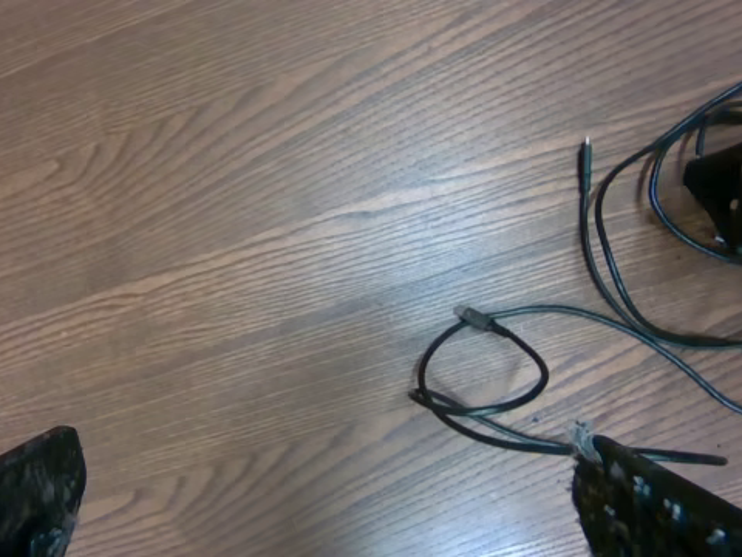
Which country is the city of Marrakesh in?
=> Morocco
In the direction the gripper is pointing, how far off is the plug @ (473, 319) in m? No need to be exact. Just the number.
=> 0.26
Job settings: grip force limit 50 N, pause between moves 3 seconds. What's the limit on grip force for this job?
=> The grip force limit is 50 N.
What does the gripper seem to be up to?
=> It seems to be handling or about to pick up a cable.
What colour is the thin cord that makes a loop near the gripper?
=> Black or dark grey
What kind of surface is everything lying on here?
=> Everything is lying on a brown surface with a wood-grain pattern.
